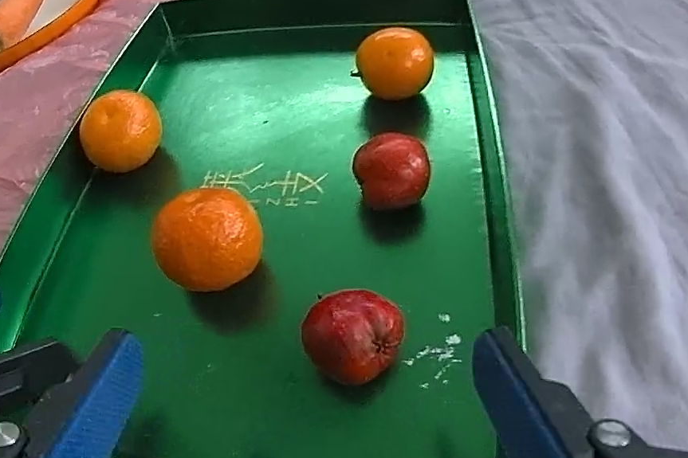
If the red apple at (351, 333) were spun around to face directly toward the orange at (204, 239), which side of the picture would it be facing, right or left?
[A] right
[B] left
[B] left
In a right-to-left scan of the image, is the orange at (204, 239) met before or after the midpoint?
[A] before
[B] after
[B] after
